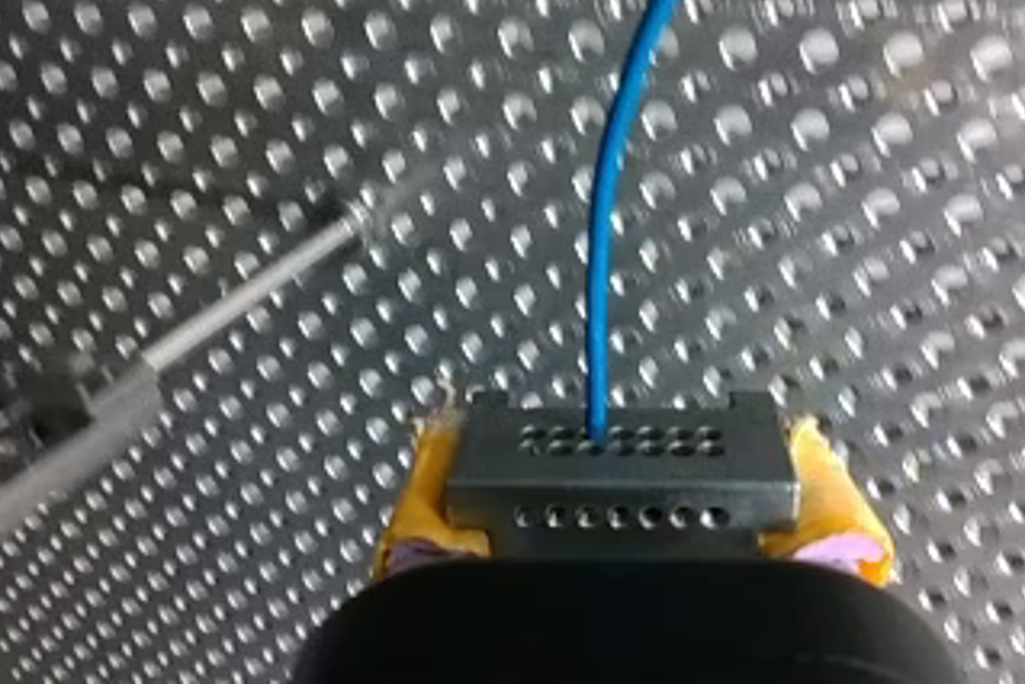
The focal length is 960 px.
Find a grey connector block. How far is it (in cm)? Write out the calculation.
Pixel: (669, 492)
Edges: (451, 475), (792, 475)
Apparent size = 792 - 451 = 341 px
Physical size ~ 3.9 cm
Distance = focal length * physical size / apparent size = 960 * 3.9 / 341 = 11.0 cm
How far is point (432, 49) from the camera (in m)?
0.268
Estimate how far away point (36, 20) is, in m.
0.304
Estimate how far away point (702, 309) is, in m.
0.282
